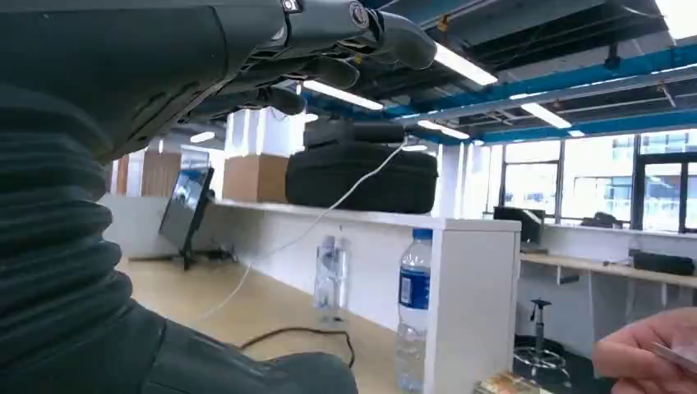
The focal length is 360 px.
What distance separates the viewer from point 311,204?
0.60 meters

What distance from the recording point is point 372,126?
1.968ft

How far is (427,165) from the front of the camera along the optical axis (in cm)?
62.9

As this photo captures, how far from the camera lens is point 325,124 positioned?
1.978 feet

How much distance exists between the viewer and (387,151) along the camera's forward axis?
1.902ft

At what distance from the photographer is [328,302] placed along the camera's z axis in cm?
78.0

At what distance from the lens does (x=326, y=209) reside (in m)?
0.58

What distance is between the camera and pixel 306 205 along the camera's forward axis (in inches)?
23.73
